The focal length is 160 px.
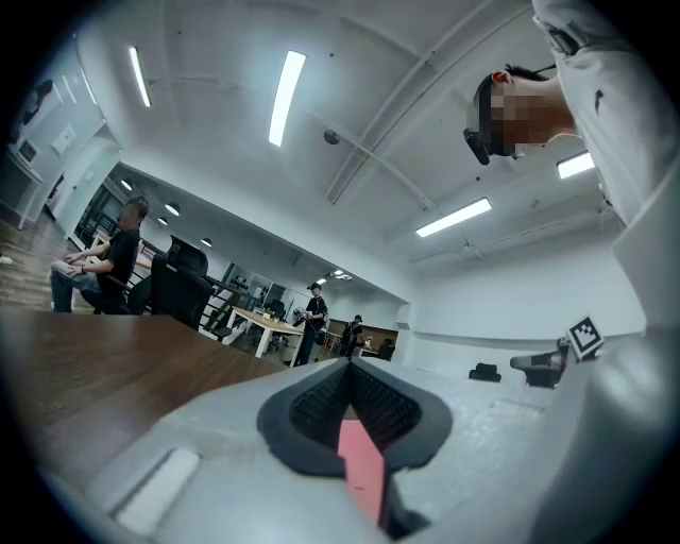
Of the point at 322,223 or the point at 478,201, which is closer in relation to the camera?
the point at 478,201

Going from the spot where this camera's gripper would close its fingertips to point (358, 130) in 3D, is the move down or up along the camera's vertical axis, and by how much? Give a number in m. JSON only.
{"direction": "up", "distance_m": 2.121}

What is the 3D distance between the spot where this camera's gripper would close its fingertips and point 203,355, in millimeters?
598

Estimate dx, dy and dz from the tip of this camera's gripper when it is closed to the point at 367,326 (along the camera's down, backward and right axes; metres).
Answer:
(1.600, -4.845, 0.739)

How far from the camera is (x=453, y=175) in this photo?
1.85 metres

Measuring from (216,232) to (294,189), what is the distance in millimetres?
3507

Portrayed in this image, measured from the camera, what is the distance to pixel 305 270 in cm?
515.6

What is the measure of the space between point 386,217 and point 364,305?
3.21 meters

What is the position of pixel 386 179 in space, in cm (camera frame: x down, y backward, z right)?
(-160.9, -237.9, 70.6)

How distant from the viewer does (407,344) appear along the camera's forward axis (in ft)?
11.06

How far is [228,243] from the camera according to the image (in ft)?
14.47

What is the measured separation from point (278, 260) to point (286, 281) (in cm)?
69.6

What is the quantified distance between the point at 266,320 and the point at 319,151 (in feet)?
9.52

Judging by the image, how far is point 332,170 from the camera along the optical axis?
2570 mm

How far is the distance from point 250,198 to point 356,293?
4466 millimetres

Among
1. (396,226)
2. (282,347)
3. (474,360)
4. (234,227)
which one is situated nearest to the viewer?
(474,360)

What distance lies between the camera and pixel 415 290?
382.5 centimetres

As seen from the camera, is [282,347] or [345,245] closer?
[345,245]

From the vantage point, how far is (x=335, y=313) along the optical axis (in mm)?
5937

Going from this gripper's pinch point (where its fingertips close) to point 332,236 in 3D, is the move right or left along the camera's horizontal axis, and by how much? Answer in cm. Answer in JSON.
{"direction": "left", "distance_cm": 24.1}

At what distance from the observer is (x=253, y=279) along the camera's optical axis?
486.3 centimetres

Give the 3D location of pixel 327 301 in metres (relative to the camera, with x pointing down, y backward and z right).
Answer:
(0.975, -5.910, -0.600)

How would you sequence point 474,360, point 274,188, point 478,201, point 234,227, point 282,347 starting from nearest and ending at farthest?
point 478,201 → point 474,360 → point 274,188 → point 282,347 → point 234,227

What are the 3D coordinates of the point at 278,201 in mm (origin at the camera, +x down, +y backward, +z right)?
(-1405, -2743, -1229)

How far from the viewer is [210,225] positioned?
4.30 metres

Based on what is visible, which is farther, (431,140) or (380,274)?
(380,274)

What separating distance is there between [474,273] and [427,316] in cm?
131.6
